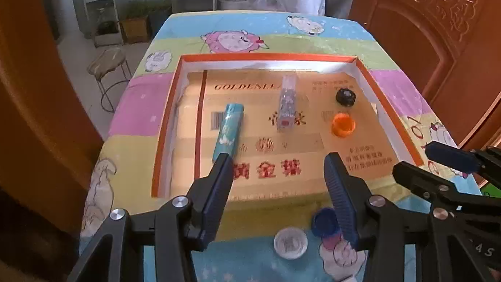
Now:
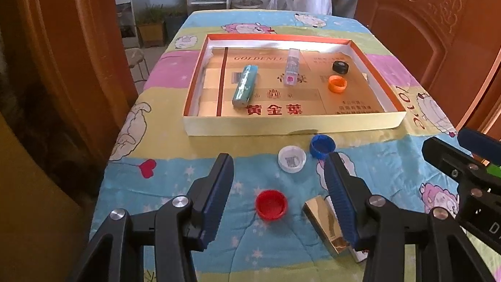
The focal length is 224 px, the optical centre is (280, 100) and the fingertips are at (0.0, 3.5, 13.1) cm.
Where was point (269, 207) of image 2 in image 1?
out of view
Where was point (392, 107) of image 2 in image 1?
[404, 151]
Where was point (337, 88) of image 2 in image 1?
[343, 132]
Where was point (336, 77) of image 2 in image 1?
[342, 114]
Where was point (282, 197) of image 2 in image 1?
out of view
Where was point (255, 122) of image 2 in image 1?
[242, 191]
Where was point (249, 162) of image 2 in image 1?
[238, 248]
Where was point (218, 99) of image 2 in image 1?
[195, 154]
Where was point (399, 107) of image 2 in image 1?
[411, 148]
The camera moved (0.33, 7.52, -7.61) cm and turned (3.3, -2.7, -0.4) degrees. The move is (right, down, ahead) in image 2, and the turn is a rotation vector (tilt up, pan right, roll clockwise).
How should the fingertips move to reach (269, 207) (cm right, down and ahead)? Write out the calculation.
Same point in image 1: out of view, so can't triangulate
Depth ≈ 19.7 cm
Right of the camera ≈ -1.0 cm
Down from the camera ≈ 10.2 cm
Offset = (right, down, depth) - fingertips = (-1.0, 10.2, 19.7) - (0.0, 3.5, 13.1) = (-1.0, 6.7, 6.6) cm
If I closed now, would that point be between the fingertips? no
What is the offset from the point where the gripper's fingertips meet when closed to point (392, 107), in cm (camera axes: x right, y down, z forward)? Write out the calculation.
Same point in image 1: (404, 151)
Lens distortion: too large to triangulate
Depth ≈ 31.5 cm
Right of the camera ≈ 17.3 cm
Down from the camera ≈ 1.2 cm
Offset = (right, down, depth) - fingertips = (17.3, 1.2, 31.5) - (0.0, 3.5, 13.1) = (17.3, -2.3, 18.4) cm
If I closed now, would that point be between the fingertips? no
